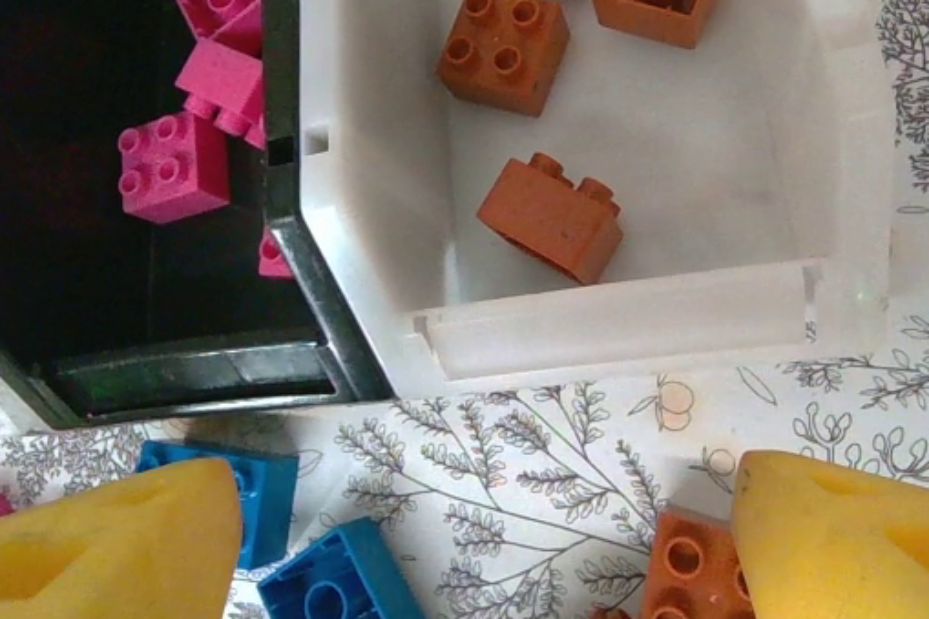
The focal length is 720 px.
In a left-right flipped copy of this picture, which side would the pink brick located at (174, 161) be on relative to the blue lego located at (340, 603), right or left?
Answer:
right
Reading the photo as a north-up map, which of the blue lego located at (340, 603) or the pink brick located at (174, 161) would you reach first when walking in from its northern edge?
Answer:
the pink brick
